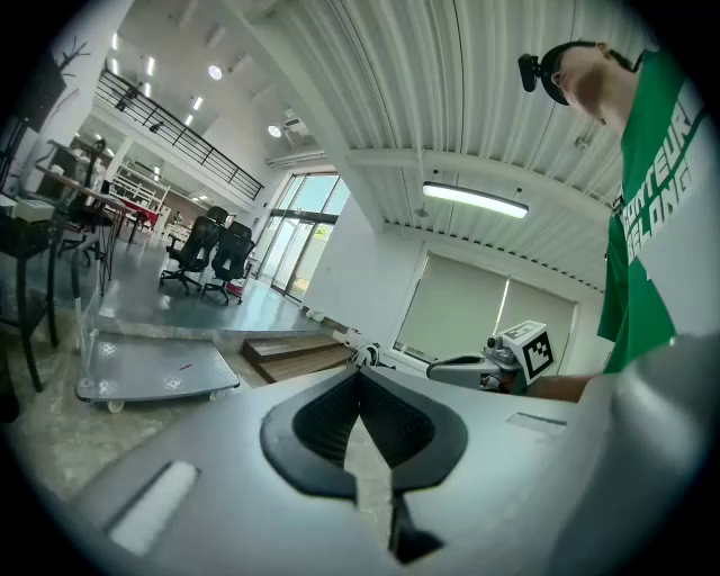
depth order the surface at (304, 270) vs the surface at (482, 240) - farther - The surface at (304, 270).
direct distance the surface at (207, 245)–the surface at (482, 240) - 4.36 m.
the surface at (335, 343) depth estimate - 3.00 m.
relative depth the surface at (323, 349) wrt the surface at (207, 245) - 0.83 m.
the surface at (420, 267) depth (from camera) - 3.28 m.
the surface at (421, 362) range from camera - 2.90 m.
